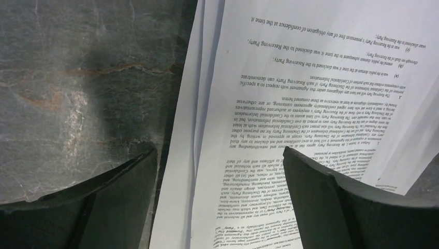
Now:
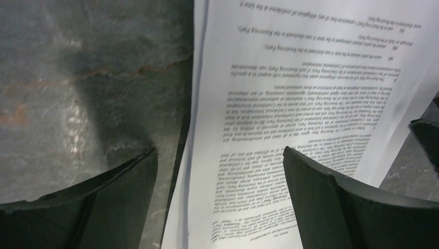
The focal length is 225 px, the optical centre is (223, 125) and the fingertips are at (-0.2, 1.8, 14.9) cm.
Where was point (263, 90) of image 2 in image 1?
[270, 101]
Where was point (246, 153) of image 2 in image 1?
[251, 160]
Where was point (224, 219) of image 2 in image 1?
[227, 225]
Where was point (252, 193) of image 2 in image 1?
[256, 201]
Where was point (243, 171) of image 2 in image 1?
[247, 178]
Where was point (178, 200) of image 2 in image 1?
[184, 203]
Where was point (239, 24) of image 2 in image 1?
[249, 37]
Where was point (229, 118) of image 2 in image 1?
[236, 125]
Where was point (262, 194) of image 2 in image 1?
[265, 203]
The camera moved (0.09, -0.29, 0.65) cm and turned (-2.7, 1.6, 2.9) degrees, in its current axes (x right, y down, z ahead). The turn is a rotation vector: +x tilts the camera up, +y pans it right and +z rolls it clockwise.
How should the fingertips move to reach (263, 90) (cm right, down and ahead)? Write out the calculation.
Same point in image 1: (270, 101)
Lens distortion: small
With the camera's turn undone = (270, 101) rotated by (2.7, -1.6, -2.9) degrees = (262, 88)
Parallax in y = 88 - 90 = -2 px, too small to triangulate
Depth by eye ~ 15.9 cm
Right of the camera = (x - centre x) * depth / focal length = (263 - 223) * 15.9 / 225 = 2.8 cm
Down from the camera = (y - centre y) * depth / focal length = (90 - 125) * 15.9 / 225 = -2.5 cm
From the fingertips = (right, down, depth) - fingertips = (2.8, -2.5, 15.9) - (-0.2, 1.8, 14.9) = (3.0, -4.3, 1.0) cm
Between the fingers? no
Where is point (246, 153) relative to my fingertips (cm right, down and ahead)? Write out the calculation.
Same point in image 1: (251, 160)
Lens distortion: small
With the camera's turn undone = (251, 160) rotated by (2.7, -1.6, -2.9) degrees = (246, 148)
Parallax in y = 148 - 153 = -5 px, too small to triangulate
Depth by eye ~ 17.7 cm
Right of the camera = (x - centre x) * depth / focal length = (246 - 223) * 17.7 / 225 = 1.8 cm
Down from the camera = (y - centre y) * depth / focal length = (153 - 125) * 17.7 / 225 = 2.2 cm
From the fingertips = (right, down, depth) - fingertips = (1.8, 2.2, 17.7) - (-0.2, 1.8, 14.9) = (2.0, 0.4, 2.8) cm
Between the fingers? no
